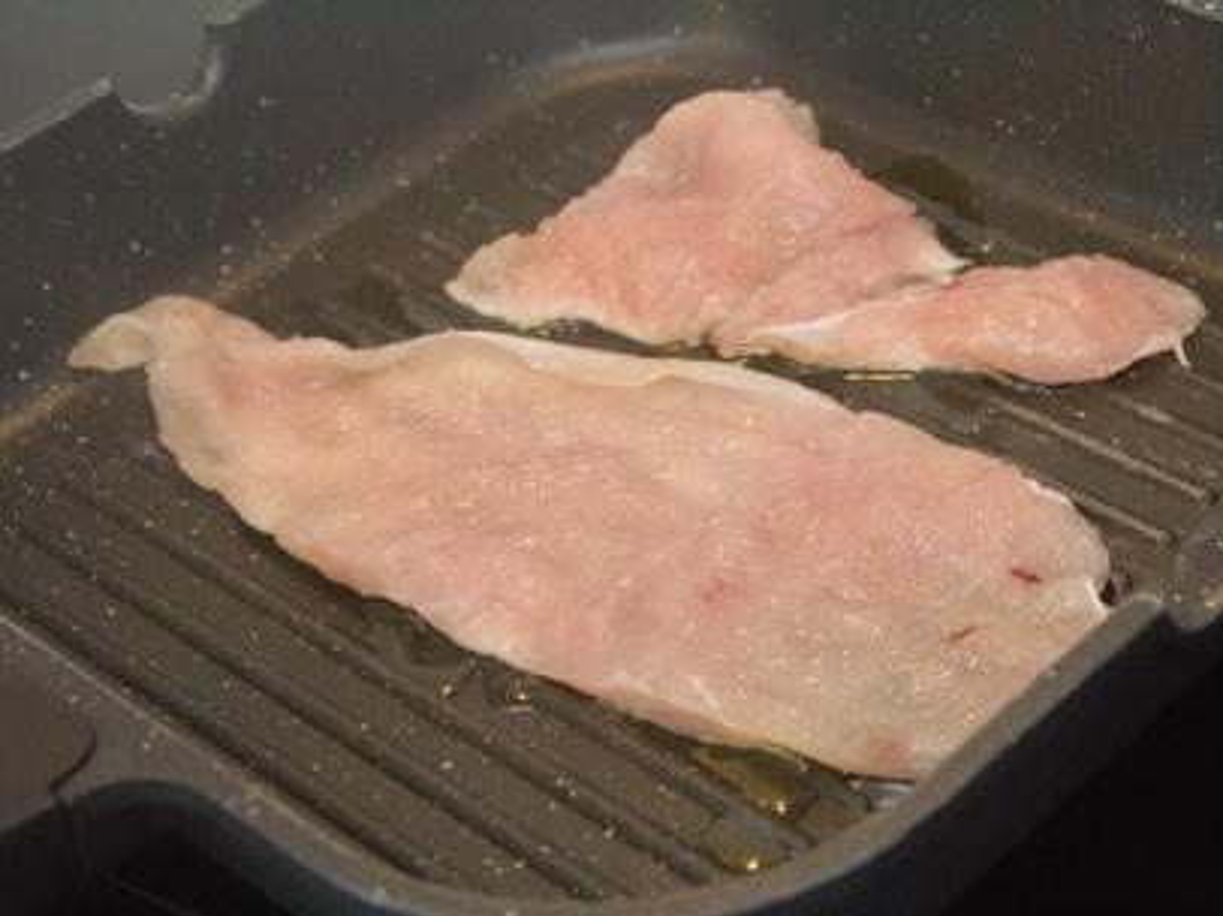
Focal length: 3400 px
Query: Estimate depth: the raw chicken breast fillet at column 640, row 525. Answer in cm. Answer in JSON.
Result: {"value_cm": 62.7}
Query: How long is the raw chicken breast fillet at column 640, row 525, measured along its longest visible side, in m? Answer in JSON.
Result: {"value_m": 0.190}
